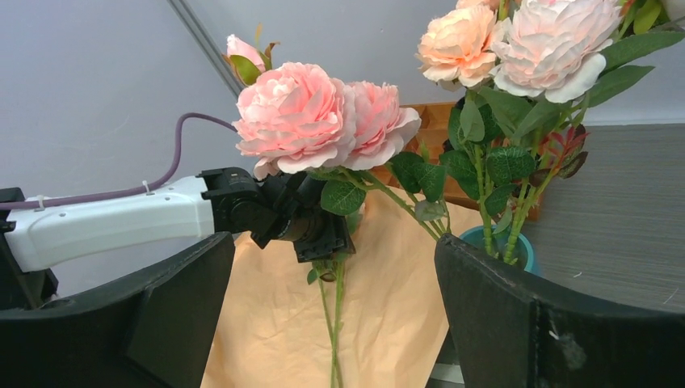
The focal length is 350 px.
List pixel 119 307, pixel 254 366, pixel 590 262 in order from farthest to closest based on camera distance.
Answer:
pixel 254 366 → pixel 590 262 → pixel 119 307

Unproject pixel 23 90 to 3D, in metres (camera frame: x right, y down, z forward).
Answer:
(-0.584, -0.200, 0.642)

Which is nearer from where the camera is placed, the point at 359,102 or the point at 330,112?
the point at 330,112

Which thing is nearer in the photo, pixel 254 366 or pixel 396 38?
pixel 254 366

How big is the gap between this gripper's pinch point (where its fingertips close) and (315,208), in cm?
35.5

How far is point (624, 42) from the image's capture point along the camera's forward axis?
0.604 feet

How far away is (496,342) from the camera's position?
9.3 cm

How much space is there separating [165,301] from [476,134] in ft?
0.86

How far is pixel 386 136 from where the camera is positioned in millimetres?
226

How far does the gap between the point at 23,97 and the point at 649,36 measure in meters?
0.88

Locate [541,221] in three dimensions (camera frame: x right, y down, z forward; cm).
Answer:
(31.6, 3.6, 54.0)

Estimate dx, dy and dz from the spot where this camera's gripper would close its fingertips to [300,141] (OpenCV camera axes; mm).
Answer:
(-17, -48, 33)

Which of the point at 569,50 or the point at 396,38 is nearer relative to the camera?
the point at 569,50

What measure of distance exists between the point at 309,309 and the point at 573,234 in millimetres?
428

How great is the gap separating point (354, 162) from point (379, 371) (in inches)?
14.45

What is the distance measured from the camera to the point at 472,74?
26.6 centimetres

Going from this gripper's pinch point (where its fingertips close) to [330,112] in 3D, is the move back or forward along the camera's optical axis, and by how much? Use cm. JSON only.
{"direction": "forward", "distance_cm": 3.7}

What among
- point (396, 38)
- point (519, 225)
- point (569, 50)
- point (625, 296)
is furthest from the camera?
point (396, 38)

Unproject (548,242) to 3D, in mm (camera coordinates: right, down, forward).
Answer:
(311, 64, 514)

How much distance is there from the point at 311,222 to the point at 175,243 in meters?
0.57

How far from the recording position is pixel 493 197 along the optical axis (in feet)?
0.88

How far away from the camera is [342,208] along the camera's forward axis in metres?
0.27

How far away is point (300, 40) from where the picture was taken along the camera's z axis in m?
0.80

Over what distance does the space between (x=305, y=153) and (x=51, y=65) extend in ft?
2.49

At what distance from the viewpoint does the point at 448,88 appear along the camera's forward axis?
302mm

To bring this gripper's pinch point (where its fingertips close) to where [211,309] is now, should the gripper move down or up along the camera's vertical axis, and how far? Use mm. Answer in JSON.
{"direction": "down", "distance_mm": 22}

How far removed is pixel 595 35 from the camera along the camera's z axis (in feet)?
0.61
